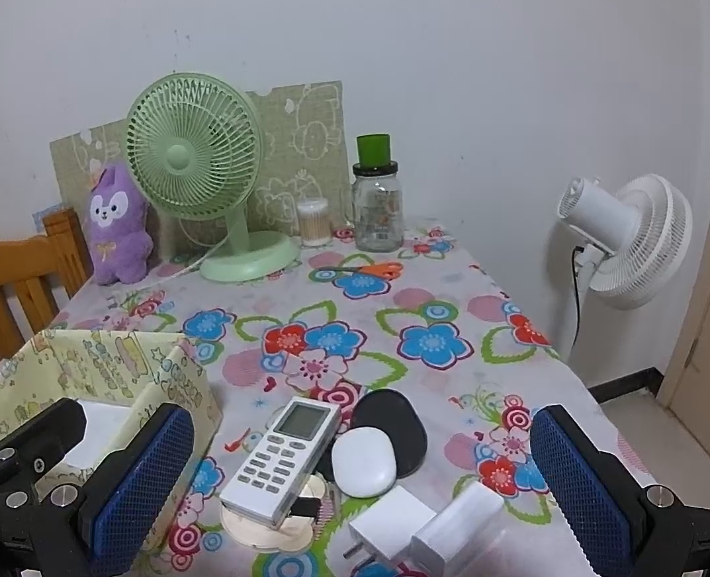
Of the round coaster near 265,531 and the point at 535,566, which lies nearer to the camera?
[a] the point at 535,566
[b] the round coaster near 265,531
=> a
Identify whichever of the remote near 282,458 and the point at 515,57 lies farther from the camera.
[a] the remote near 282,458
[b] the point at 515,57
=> b
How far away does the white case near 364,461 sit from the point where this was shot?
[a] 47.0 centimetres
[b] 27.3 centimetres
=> b
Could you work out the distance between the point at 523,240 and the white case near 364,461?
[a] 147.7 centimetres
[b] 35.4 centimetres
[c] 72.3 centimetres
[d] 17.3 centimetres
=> c
